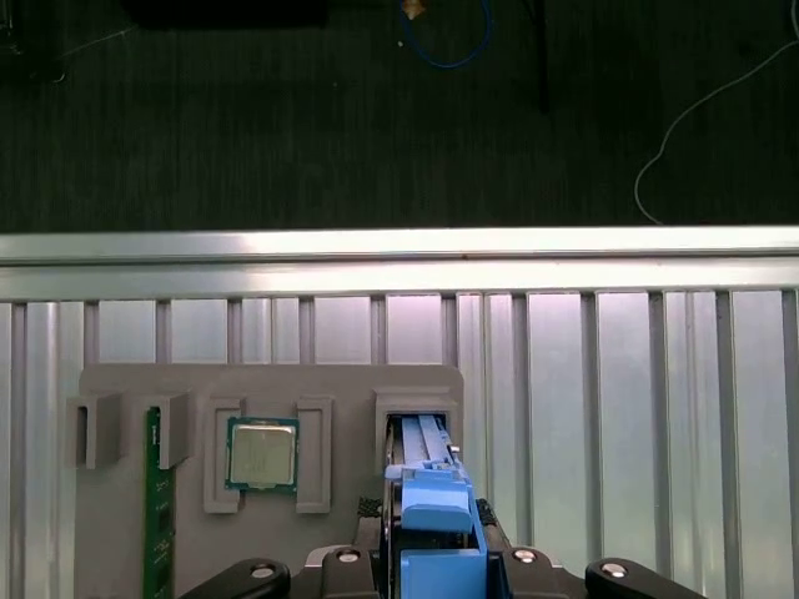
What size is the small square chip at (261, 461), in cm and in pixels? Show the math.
Real size: about 3.5 cm
Endpoints: (261, 489), (263, 419)
Size in pixels = sqrt((263 - 261)^2 + (489 - 419)^2) = 70 px
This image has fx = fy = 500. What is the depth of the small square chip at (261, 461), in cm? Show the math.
Distance = focal length * real size / size in pixels = 500 * 3.5 / 70 = 25.0 cm
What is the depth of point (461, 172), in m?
1.11
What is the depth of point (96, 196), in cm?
108.2
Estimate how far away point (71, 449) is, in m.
0.24
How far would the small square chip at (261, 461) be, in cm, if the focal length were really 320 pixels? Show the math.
Distance = focal length * real size / size in pixels = 320 * 3.5 / 70 = 16.0 cm
